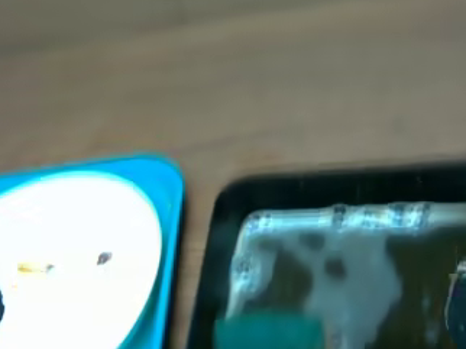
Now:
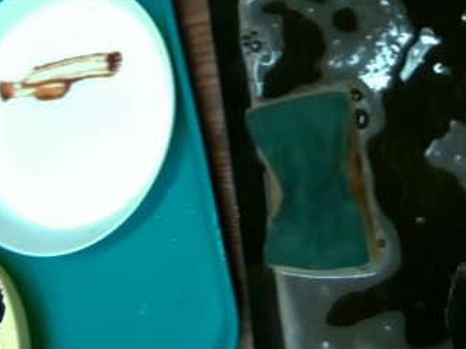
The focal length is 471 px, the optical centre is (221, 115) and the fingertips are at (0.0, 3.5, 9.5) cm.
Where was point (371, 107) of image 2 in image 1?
out of view
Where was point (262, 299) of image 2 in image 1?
out of view
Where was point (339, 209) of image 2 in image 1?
out of view
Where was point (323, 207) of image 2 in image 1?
out of view
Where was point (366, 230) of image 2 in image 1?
out of view
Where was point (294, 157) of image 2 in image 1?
out of view
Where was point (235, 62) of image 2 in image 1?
[220, 284]
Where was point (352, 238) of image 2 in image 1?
out of view
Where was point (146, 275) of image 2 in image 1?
out of view
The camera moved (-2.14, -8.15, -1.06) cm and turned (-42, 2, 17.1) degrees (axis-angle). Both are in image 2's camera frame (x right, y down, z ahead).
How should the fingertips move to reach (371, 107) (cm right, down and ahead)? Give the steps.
Same point in image 1: out of view, so can't triangulate
Depth by eye ≈ 25.9 cm
Right of the camera = (x - centre x) × depth / focal length = (371 - 221) × 25.9 / 471 = 8.2 cm
Down from the camera = (y - centre y) × depth / focal length = (107 - 115) × 25.9 / 471 = -0.4 cm
Offset = (right, down, depth) - fingertips = (8.2, -0.4, 25.9) - (0.0, 3.5, 9.5) = (8.2, -3.9, 16.4) cm
Between the fingers? no
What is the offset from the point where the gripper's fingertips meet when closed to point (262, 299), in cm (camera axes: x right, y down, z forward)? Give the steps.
Same point in image 1: out of view, so can't triangulate
Depth by eye ≈ 24.6 cm
Right of the camera = (x - centre x) × depth / focal length = (262 - 221) × 24.6 / 471 = 2.1 cm
Down from the camera = (y - centre y) × depth / focal length = (299 - 115) × 24.6 / 471 = 9.6 cm
Offset = (right, down, depth) - fingertips = (2.1, 9.6, 24.6) - (0.0, 3.5, 9.5) = (2.1, 6.1, 15.1) cm
Between the fingers? no
